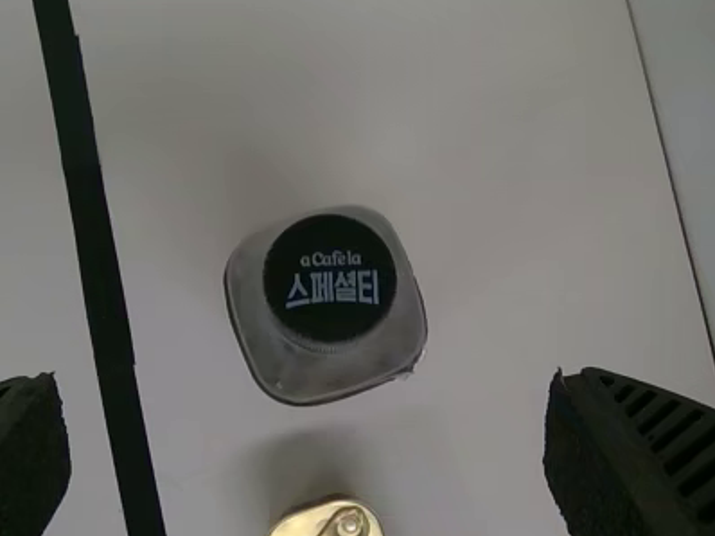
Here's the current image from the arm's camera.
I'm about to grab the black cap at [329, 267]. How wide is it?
3.8 cm
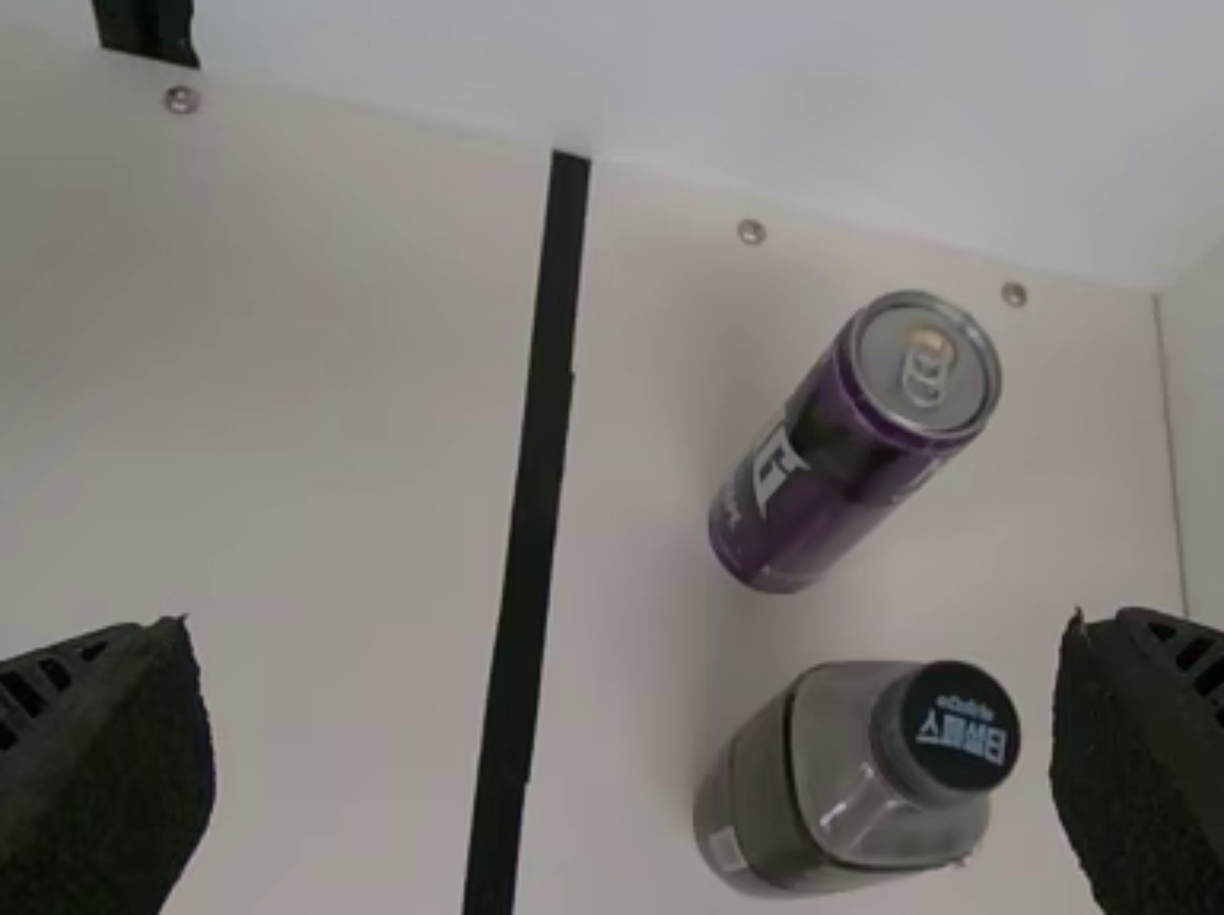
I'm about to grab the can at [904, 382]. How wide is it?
5.3 cm
